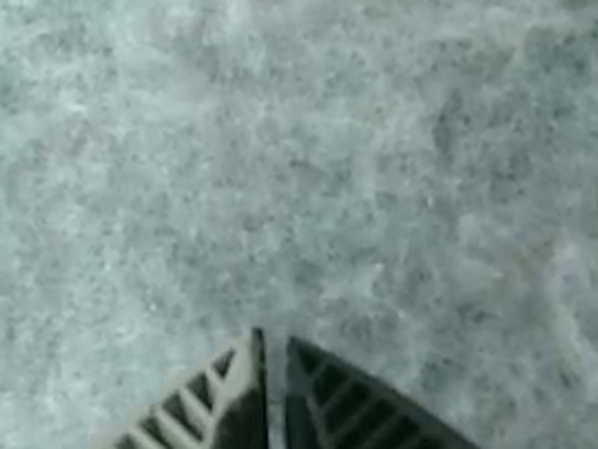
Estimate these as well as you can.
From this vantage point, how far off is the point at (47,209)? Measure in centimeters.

Approx. 14.5 cm

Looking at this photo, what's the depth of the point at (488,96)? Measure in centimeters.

Approx. 14.5 cm

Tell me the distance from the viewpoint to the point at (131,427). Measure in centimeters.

Approx. 10.8 cm

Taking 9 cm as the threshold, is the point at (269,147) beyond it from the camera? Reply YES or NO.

YES

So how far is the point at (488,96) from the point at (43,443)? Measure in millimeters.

Approx. 81 mm

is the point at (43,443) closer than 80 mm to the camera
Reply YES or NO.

NO

